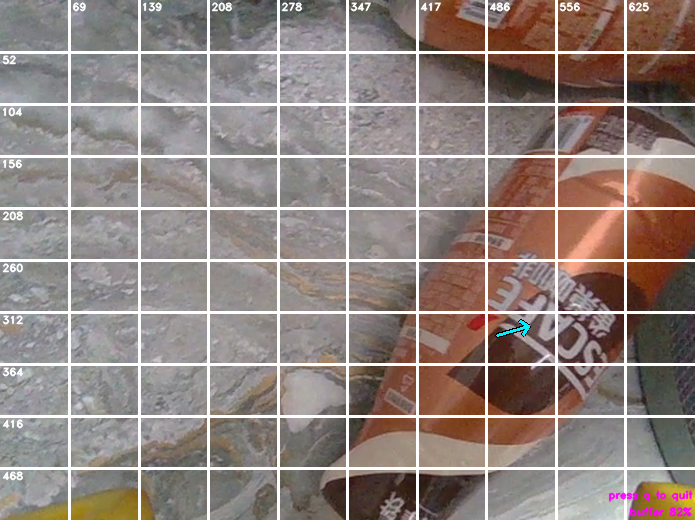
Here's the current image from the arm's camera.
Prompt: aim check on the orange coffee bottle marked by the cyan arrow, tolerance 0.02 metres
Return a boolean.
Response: False

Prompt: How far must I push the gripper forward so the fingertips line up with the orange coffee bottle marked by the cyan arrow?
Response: 0.051 metres ahead.

